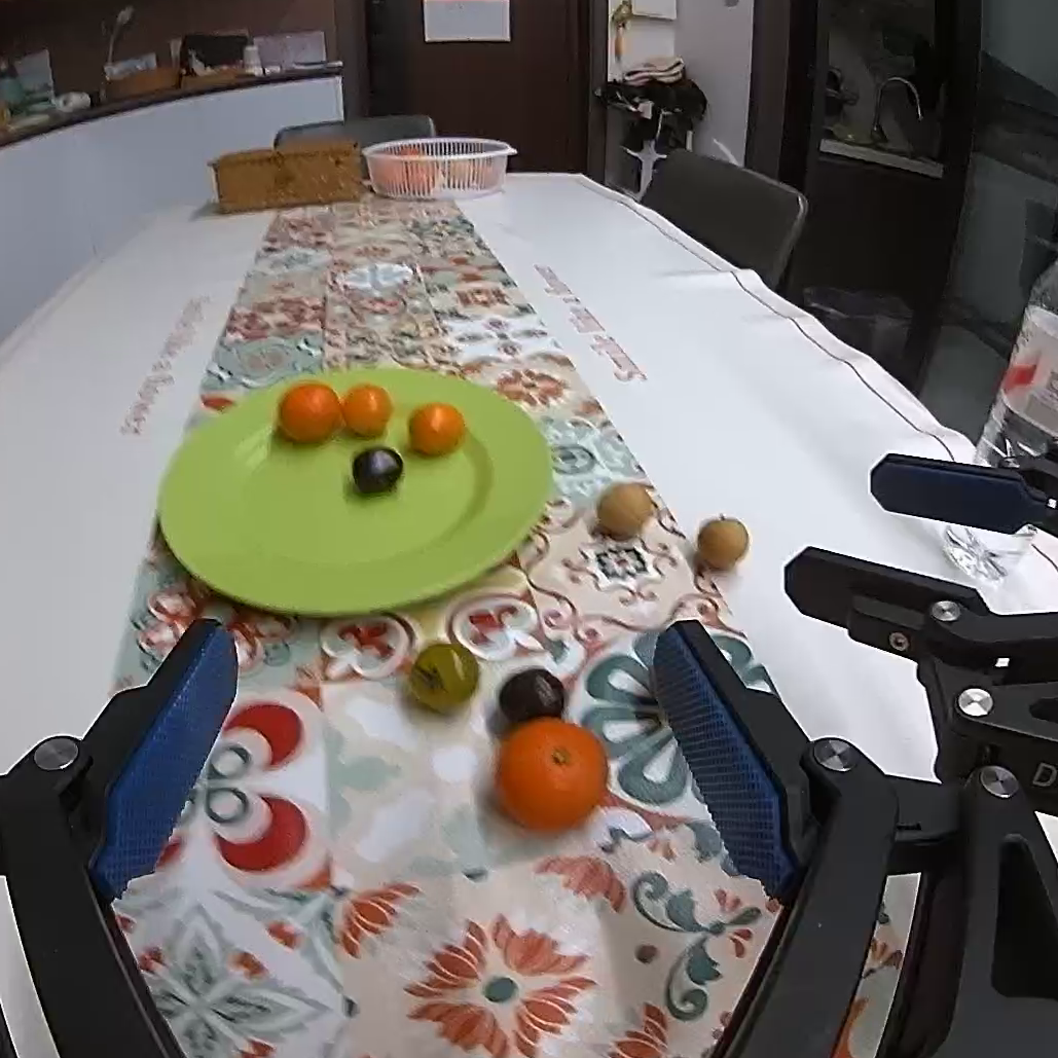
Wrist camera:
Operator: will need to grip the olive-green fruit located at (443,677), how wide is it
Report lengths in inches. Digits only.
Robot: 1.0
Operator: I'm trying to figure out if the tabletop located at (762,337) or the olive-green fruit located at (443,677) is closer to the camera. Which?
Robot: olive-green fruit
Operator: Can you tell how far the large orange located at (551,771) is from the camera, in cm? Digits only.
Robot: 18.7
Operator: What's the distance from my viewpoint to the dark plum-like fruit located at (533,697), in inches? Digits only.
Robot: 8.8
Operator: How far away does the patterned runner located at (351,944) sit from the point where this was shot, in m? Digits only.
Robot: 0.162
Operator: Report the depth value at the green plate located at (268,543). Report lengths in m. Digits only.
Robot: 0.317
